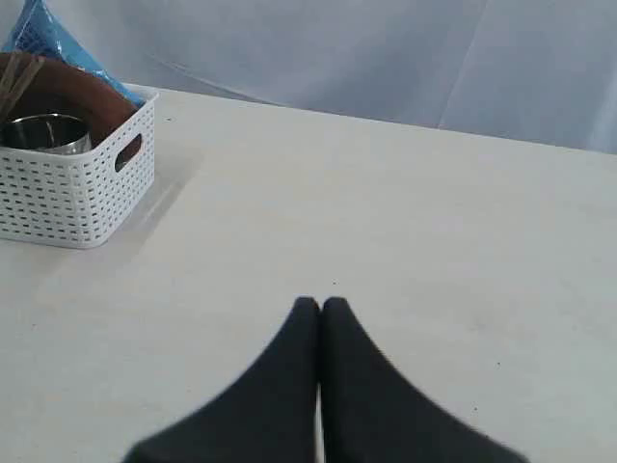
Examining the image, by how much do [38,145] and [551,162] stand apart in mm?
585

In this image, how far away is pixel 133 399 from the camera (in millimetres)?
292

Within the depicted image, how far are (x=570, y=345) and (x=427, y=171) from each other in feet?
0.859

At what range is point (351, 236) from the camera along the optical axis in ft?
1.475

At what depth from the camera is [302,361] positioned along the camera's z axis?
0.085 metres

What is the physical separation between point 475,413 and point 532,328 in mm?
103

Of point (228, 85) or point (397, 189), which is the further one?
point (228, 85)

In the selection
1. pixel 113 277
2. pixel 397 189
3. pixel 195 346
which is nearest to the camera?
pixel 195 346

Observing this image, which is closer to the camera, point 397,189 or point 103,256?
point 103,256

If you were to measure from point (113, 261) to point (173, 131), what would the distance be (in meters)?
0.247

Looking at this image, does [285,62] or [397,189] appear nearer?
[397,189]

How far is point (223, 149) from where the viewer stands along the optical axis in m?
0.567

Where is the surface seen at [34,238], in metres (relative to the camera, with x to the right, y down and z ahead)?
(-0.224, 0.021, 0.394)

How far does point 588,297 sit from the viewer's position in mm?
413

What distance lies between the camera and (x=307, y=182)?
52.3cm

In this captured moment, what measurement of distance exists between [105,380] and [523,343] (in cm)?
29.5

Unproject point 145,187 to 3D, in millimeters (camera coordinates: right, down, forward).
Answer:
(-161, -26, 473)

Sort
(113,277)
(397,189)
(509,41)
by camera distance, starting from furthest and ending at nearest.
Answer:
(509,41)
(397,189)
(113,277)

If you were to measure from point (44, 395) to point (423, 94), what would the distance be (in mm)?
827

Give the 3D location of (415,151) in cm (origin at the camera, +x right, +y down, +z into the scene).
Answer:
(13.9, -7.9, 61.2)

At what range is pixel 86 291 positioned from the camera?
359 millimetres

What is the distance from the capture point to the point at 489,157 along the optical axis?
61.7cm

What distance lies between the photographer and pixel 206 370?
0.313m
